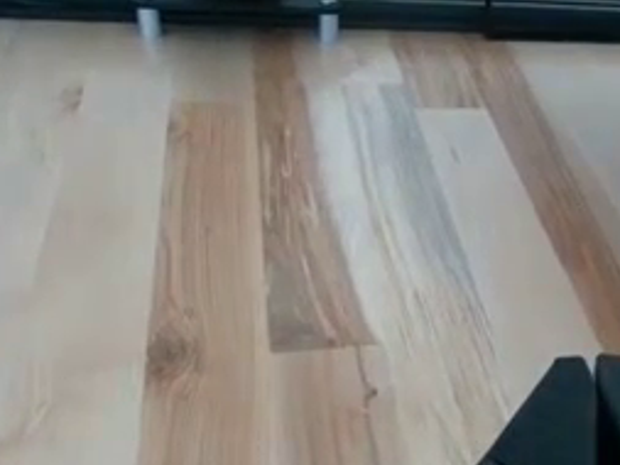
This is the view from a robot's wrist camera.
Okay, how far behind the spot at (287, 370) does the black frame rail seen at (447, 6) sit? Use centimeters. About 22.7 centimetres
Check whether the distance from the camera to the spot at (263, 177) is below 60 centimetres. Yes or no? Yes
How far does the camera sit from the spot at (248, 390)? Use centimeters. About 29.4 centimetres
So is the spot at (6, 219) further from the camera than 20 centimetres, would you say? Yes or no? Yes
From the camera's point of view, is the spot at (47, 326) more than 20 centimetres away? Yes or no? Yes
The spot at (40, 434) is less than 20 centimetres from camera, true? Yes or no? No
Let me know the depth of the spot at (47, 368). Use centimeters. About 30.4 centimetres
